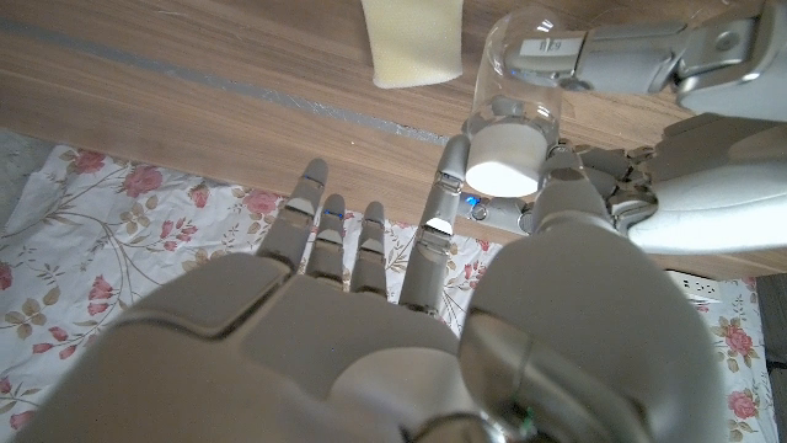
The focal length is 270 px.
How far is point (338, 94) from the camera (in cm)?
29.6
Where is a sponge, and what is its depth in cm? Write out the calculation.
Pixel: (413, 26)
Endpoints: (370, 44), (460, 44)
Size in pixels = 460 - 370 = 90 px
Real size ~ 7.1 cm
Depth = focal length * real size / size in pixels = 270 * 7.1 / 90 = 21.3 cm
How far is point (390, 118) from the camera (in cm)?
31.7
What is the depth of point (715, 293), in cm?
63.4
